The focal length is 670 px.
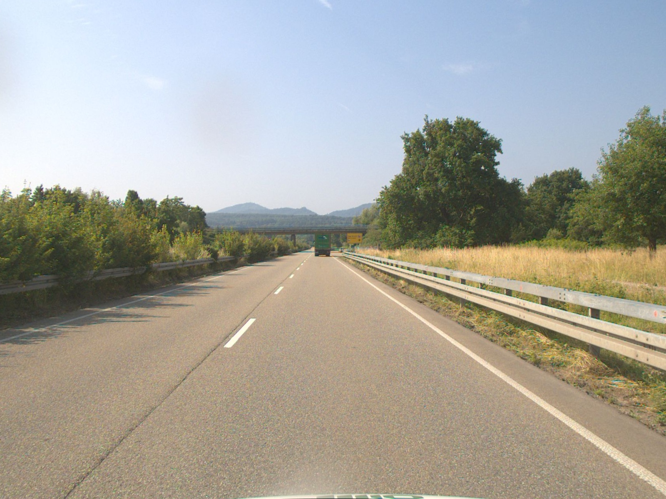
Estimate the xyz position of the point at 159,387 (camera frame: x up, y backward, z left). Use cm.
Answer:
(-145, -740, 191)

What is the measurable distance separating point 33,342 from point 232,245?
4255 centimetres

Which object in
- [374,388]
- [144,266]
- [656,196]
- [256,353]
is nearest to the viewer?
[374,388]

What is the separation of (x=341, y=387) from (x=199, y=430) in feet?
7.06

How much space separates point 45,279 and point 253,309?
203 inches

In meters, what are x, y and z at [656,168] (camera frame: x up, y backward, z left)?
(3.63, -31.56, -15.20)

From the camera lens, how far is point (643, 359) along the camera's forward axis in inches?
270

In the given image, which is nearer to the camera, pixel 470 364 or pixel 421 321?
pixel 470 364

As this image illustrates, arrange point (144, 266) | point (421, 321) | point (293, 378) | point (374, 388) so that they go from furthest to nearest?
point (144, 266) → point (421, 321) → point (293, 378) → point (374, 388)

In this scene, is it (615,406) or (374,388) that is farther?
(374,388)

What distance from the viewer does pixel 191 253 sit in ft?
118

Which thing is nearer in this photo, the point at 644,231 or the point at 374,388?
the point at 374,388

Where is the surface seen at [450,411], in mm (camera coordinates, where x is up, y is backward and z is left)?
(-1494, -6529, -1143)

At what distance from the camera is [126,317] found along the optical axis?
14.8m

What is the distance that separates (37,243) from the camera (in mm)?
15091

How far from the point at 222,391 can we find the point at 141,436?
1706 millimetres

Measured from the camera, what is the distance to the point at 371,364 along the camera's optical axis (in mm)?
9053

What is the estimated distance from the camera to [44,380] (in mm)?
7826

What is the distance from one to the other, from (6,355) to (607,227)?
31.3 metres

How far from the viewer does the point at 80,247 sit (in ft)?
59.3

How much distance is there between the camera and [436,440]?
5506 millimetres

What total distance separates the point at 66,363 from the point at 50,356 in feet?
2.29

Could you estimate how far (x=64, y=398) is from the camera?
6907mm
